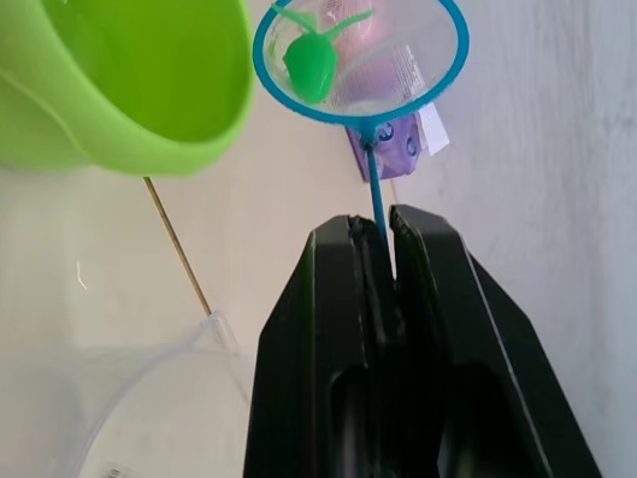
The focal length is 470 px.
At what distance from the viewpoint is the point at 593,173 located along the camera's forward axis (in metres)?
0.53

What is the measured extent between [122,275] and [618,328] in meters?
0.60

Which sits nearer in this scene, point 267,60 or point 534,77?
point 267,60

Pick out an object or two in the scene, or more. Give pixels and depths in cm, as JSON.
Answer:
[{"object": "green fish", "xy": [311, 63], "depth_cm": 15.7}]

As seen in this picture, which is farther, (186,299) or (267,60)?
(186,299)

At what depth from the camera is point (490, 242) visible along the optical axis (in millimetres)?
611

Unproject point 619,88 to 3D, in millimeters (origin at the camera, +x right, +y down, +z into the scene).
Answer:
(317, -159, 486)

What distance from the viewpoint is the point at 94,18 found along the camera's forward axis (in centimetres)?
19.9

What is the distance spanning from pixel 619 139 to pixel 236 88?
48.6 cm

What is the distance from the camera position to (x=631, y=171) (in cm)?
51.1

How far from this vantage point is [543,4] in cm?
48.3

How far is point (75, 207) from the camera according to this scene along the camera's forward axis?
0.669 feet

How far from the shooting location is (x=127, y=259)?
0.739 feet

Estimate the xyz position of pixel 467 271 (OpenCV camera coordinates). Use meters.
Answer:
(0.021, 0.005, 0.067)

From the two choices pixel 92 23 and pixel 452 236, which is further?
pixel 92 23

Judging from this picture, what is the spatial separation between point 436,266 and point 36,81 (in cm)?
11.2

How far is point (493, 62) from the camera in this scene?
1.715 ft

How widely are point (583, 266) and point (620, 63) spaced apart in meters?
0.24
